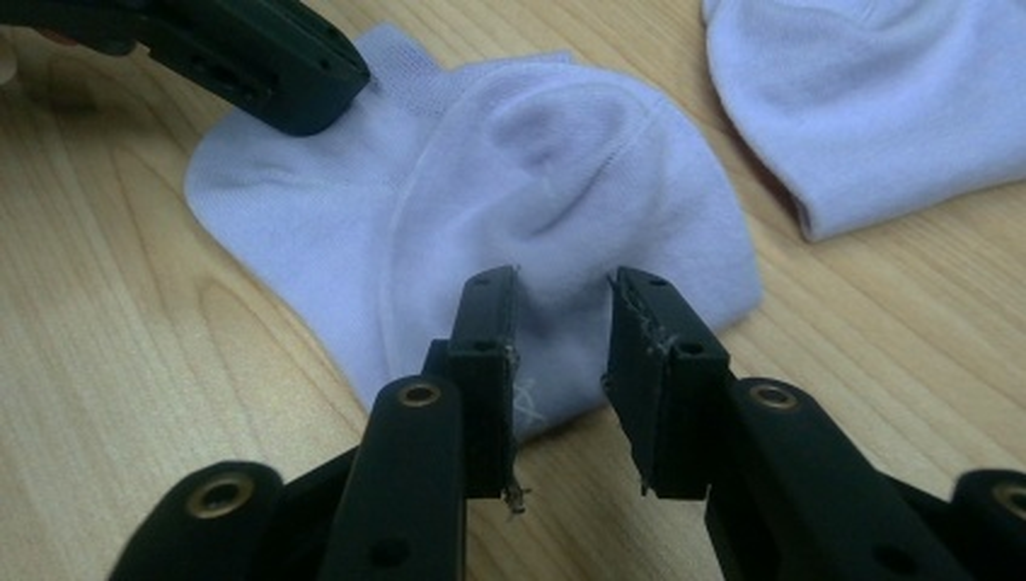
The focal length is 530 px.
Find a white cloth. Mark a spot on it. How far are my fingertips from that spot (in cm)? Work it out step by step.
Where the fingertips would meet: at (553, 320), depth: about 11.2 cm
White cloth: at (521, 163), depth: about 10.4 cm
Ahead = object depth - fingertip depth = 10.4 - 11.2 = -0.8 cm
Right of the fingertips: about -0.7 cm
Down from the fingertips: about -3.1 cm
Straight-line distance = sqrt(ahead^2 + right^2 + down^2) = sqrt((-0.8)^2 + (-0.7)^2 + (-3.1)^2) = 3.3 cm
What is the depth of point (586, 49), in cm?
15.5
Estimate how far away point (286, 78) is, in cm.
11.4
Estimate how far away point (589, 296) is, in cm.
9.6
